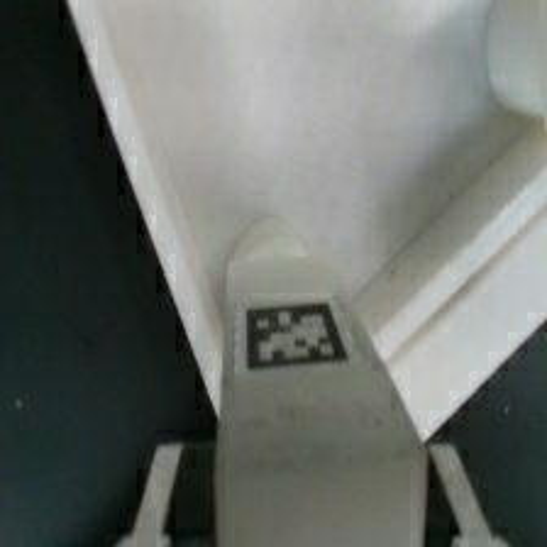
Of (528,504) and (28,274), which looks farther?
(528,504)

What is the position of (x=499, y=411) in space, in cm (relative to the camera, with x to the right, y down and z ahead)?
(9.9, 3.6, 17.3)

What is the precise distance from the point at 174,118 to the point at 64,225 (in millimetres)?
45

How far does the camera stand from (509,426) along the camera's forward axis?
17.5 cm

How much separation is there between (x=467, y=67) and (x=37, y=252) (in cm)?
16.4

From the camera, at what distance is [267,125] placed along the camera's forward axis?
0.140 m

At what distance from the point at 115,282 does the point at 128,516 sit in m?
0.054

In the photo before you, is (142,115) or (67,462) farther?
(67,462)

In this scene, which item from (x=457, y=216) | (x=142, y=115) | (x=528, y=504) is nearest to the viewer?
(x=142, y=115)

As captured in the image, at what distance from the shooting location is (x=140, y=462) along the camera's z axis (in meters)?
0.153

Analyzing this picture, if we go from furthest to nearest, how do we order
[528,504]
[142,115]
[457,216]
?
[528,504] > [457,216] > [142,115]

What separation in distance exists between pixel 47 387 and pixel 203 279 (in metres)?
0.064

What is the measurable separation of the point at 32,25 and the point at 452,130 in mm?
152

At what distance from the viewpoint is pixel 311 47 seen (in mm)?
139

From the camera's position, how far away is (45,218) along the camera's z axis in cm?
13.7

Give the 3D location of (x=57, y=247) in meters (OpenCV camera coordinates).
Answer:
(-0.079, -0.004, 0.139)

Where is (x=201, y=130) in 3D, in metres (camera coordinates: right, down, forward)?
(-0.027, -0.028, 0.137)

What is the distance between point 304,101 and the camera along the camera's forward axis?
0.141 metres

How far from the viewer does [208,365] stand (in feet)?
0.396

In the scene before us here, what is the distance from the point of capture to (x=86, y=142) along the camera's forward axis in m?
0.136

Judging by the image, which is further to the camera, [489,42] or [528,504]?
[528,504]

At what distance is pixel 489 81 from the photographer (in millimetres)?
150

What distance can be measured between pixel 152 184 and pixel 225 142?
0.035 meters
